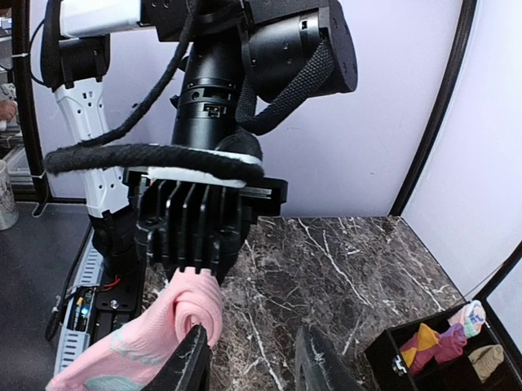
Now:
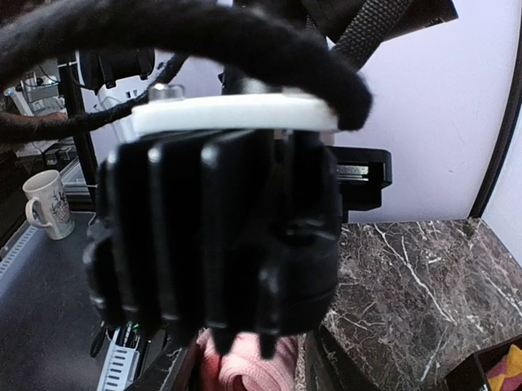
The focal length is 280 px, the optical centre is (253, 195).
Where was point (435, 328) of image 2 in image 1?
[354, 310]
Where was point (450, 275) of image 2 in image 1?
[368, 265]
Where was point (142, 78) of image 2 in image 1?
[97, 80]
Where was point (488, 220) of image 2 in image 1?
[407, 218]
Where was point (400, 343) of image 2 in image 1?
[321, 322]
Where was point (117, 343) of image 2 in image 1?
[68, 327]
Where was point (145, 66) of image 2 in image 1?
[101, 69]
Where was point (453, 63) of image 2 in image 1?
[382, 78]
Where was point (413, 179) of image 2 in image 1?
[335, 179]
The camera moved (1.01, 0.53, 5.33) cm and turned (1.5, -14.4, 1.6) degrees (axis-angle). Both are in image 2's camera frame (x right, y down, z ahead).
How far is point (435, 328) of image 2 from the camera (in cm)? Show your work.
In image 1: (354, 310)
Lens distortion: too large to triangulate
Estimated depth ≈ 35.3 cm
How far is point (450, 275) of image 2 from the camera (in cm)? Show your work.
In image 1: (368, 265)
Lens distortion: too large to triangulate
Estimated depth ≈ 44.4 cm
